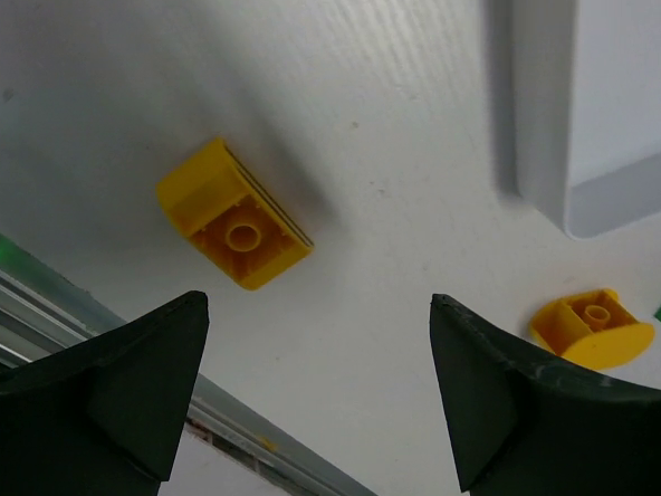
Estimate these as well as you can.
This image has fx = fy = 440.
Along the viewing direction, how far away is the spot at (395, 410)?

about 303 millimeters

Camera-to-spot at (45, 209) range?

about 170 millimeters

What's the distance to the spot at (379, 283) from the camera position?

about 230 millimeters

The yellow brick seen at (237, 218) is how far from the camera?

about 174 millimeters

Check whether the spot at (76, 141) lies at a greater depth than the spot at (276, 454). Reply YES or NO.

NO

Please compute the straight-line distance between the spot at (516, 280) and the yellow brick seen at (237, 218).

about 167 millimeters

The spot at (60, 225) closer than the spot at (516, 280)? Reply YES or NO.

YES

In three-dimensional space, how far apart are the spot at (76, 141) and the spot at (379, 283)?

about 149 millimeters

